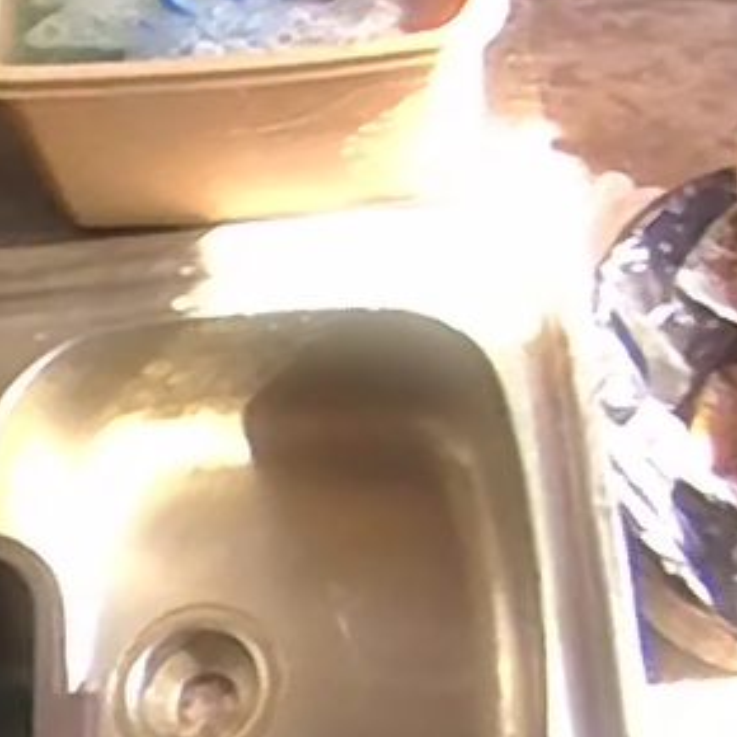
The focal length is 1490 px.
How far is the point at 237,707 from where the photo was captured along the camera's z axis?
102.0cm

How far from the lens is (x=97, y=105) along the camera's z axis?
0.87 meters

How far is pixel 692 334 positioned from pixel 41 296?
2.226ft

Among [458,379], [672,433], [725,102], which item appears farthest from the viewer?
[725,102]

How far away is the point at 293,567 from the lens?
3.369 feet

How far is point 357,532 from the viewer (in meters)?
1.03

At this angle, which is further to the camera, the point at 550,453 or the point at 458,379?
the point at 458,379

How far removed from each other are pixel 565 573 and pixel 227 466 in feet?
0.98

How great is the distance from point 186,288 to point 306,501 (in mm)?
175

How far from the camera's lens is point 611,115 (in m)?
1.85

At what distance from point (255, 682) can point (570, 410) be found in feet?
0.99

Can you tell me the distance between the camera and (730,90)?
5.958 ft

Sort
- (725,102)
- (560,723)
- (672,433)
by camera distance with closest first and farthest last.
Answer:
(560,723) < (672,433) < (725,102)

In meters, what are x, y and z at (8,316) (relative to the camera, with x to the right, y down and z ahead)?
(-0.232, -0.034, 0.970)

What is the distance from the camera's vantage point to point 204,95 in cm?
83.6

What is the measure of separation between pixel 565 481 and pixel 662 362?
0.56m

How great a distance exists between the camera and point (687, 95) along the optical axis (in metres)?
1.82

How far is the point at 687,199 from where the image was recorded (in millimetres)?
1305

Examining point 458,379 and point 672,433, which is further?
point 672,433

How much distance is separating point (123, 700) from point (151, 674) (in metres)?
0.02

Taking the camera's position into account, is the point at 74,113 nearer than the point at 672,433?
Yes

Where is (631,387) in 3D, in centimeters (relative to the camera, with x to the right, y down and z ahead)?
(21.6, 1.6, 121.6)

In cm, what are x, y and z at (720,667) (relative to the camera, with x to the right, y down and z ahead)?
(34.4, 29.2, 146.0)
